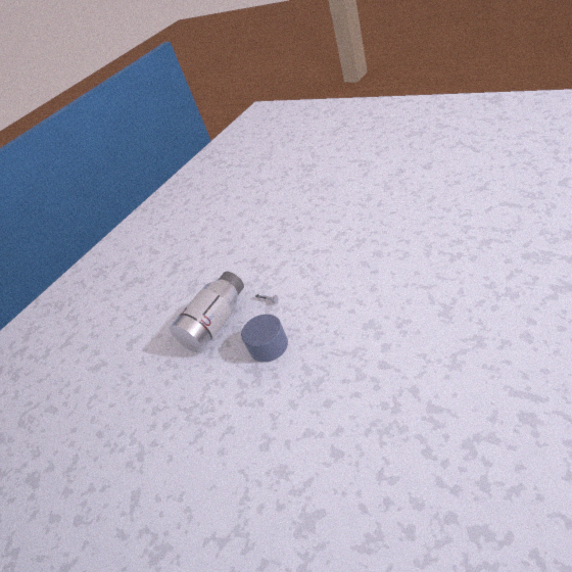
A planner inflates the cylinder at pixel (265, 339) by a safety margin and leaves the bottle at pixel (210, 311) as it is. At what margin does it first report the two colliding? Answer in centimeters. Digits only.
4
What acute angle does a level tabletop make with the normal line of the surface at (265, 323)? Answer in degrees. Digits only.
90
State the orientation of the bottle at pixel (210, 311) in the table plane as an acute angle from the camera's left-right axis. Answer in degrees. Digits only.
59
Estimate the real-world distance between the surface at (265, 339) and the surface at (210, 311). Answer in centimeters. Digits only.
8
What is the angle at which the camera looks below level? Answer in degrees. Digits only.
41
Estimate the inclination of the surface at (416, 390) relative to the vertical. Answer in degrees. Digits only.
90
